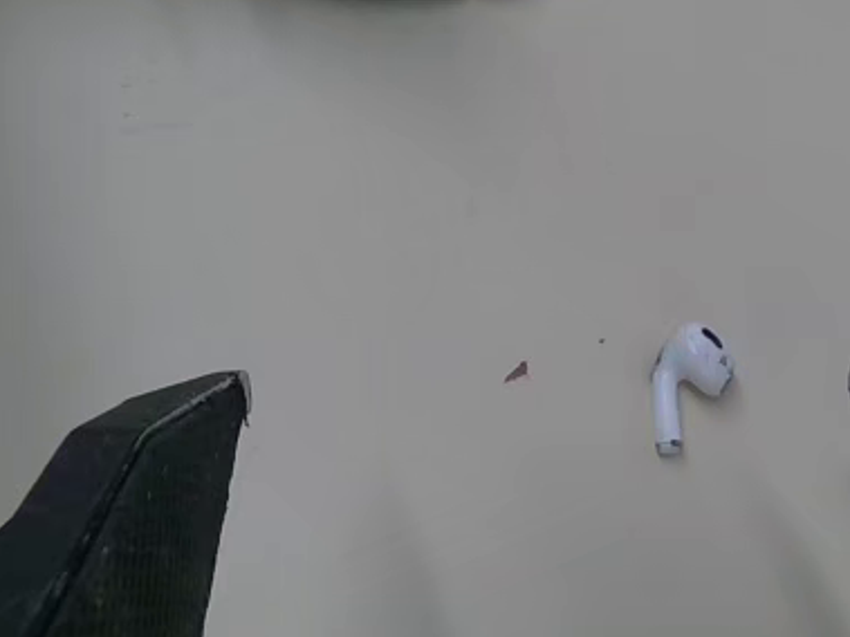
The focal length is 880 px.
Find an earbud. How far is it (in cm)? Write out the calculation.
Pixel: (689, 353)
Edge pixels: (653, 424), (717, 337)
Size in pixels = sqrt((717 - 653)^2 + (424 - 337)^2) = 108 px
Physical size ≈ 2.5 cm
Depth = focal length * physical size / size in pixels = 880 * 2.5 / 108 = 20.4 cm
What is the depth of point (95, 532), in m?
0.065
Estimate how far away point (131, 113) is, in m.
0.247
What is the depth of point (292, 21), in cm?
26.5
